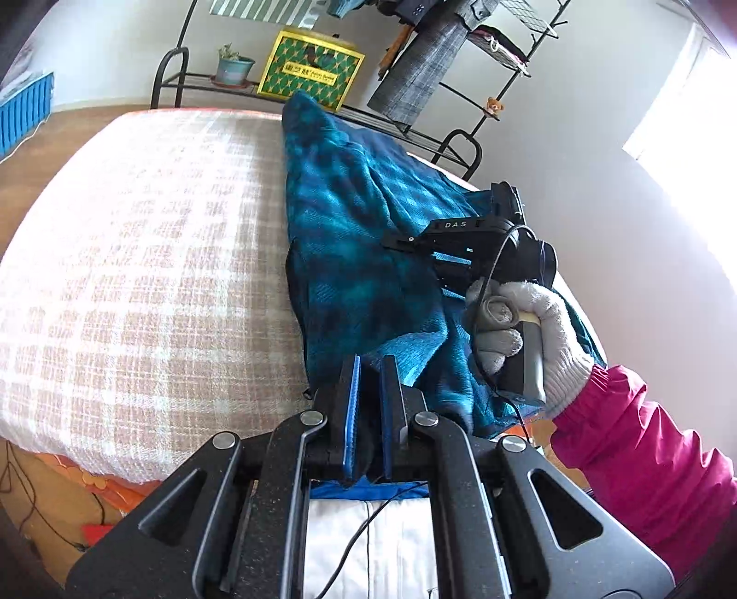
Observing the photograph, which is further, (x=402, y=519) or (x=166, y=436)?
(x=402, y=519)

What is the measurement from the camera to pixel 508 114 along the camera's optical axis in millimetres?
1426

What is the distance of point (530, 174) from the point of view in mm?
1333

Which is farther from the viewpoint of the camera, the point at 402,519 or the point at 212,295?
the point at 212,295

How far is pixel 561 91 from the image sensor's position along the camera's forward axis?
1048 millimetres

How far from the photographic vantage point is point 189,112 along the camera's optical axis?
0.436 metres

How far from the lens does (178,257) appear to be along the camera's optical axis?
0.799 ft

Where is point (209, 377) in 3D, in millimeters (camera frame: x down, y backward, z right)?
(69, -194, -128)

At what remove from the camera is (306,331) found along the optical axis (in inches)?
9.11

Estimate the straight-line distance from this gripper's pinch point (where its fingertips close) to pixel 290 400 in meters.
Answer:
0.114

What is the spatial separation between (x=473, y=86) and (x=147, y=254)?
72.22 inches

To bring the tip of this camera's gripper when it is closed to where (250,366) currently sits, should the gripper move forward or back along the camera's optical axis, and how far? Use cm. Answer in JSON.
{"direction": "forward", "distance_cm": 8.5}

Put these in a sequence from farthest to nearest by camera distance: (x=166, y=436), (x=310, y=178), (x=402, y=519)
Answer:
(x=310, y=178) > (x=402, y=519) > (x=166, y=436)

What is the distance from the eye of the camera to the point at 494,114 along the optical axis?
3.592ft

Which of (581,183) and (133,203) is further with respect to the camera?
(581,183)

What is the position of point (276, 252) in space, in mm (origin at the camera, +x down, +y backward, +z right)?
(-43, -296, -101)

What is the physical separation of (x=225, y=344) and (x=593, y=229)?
4.772 feet

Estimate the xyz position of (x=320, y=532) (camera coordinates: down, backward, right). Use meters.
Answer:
(0.181, -0.153, -0.037)

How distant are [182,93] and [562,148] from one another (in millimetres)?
1919

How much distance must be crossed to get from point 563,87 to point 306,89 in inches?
56.81

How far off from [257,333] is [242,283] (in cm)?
5.7

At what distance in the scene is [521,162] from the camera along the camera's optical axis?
1384 mm

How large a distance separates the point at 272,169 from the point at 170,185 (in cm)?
15.9

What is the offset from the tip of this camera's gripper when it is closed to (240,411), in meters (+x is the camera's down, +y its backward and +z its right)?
(0.058, -0.058, -0.099)

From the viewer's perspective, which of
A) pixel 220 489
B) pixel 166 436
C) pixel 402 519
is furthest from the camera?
pixel 402 519

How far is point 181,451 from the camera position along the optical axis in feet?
0.487

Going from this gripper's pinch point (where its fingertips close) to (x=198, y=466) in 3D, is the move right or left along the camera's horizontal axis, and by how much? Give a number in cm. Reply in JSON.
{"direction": "left", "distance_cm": 4.4}
